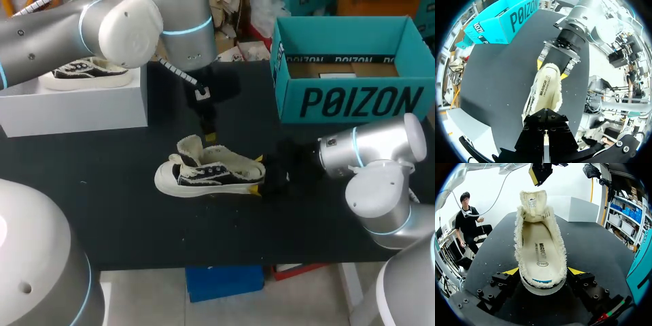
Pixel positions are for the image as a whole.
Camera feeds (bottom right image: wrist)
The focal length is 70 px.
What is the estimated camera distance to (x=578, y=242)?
0.208m

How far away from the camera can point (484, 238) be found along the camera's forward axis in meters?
1.403

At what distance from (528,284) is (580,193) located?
74.34 inches

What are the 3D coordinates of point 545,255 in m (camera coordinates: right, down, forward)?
(0.003, 0.018, 0.121)

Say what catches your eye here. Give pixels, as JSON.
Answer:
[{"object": "raised tongue", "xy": [533, 203]}]

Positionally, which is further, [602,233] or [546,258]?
[602,233]

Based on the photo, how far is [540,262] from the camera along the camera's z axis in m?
0.110

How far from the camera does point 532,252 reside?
12.6 cm

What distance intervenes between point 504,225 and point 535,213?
251 mm

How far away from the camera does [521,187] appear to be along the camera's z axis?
1.061 meters

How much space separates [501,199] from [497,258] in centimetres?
157.3

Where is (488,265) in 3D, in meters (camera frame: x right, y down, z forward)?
(-0.126, 0.048, 0.125)

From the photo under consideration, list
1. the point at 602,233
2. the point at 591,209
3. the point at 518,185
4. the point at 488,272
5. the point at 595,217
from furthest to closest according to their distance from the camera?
the point at 518,185 > the point at 595,217 > the point at 591,209 > the point at 602,233 > the point at 488,272

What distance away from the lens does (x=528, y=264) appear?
0.105 meters

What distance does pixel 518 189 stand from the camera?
1076 millimetres

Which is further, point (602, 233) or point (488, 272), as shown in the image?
point (602, 233)

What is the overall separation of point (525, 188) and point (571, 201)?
1.306 meters

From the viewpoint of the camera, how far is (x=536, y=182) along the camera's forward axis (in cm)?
10.1
